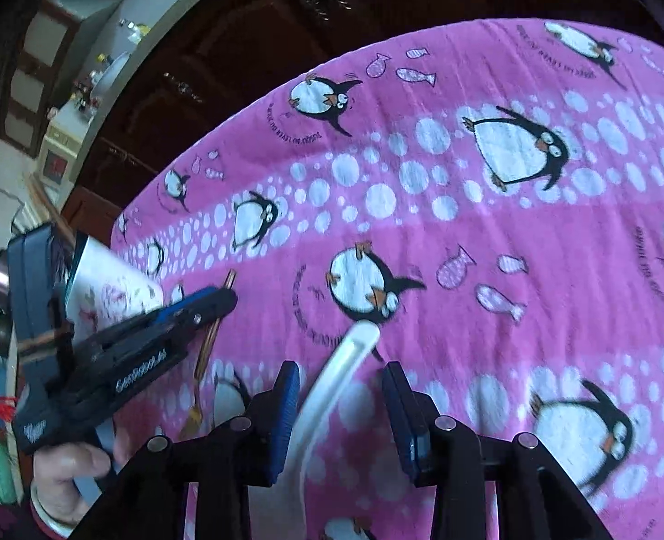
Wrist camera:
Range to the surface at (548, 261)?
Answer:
About 9.7 centimetres.
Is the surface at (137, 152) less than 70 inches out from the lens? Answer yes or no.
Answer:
Yes.
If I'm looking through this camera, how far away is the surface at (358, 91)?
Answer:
About 15.8 centimetres.
